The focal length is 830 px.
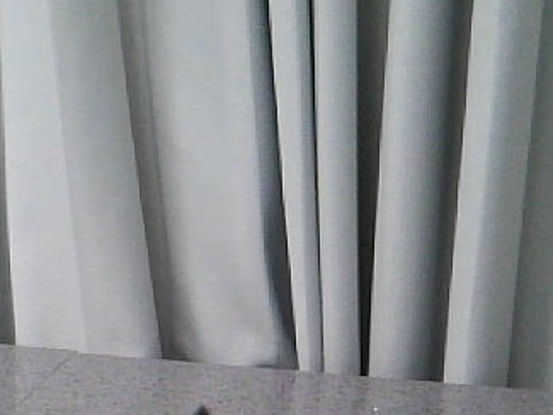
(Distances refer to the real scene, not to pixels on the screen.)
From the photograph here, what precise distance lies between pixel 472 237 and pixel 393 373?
123 millimetres

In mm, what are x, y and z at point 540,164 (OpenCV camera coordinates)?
(195, -31, 656)

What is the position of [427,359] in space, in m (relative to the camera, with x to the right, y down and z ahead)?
(0.120, 0.122, 0.674)

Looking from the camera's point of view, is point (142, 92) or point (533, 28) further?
point (142, 92)

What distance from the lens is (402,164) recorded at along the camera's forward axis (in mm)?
640

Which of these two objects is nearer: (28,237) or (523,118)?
(523,118)

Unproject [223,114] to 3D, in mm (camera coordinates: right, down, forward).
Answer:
(-43, -75, 678)

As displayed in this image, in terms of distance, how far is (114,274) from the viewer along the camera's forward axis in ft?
2.232

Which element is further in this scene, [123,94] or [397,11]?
[123,94]

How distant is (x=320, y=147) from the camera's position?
0.647m

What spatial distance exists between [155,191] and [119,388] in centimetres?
17.4

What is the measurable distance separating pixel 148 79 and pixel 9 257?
0.203 meters

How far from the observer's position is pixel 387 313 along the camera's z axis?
66.2cm

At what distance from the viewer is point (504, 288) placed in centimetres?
65.5

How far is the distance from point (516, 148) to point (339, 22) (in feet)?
0.517

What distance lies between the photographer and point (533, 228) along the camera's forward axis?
0.664 meters

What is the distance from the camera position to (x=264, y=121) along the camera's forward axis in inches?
26.48

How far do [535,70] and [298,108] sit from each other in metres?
0.168

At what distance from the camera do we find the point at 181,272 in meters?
0.710

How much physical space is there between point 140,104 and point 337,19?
17.4 cm

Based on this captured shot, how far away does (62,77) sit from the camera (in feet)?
2.124
